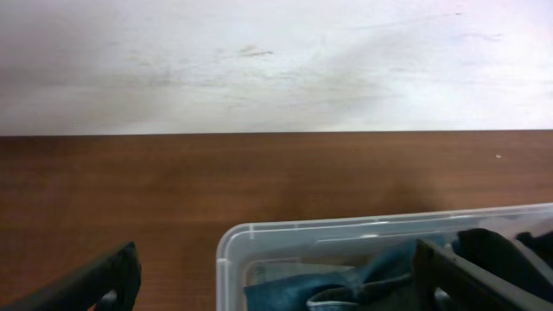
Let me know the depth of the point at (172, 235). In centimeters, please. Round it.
It's 39 centimeters away.
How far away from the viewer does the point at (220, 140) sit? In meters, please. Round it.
I'd say 0.47 meters.
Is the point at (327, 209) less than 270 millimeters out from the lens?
Nope
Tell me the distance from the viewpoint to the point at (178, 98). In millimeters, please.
It's about 392 millimeters away.
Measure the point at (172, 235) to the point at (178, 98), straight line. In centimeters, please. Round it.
Looks like 19 centimeters.
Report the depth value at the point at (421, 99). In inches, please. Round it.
Estimated at 16 inches.
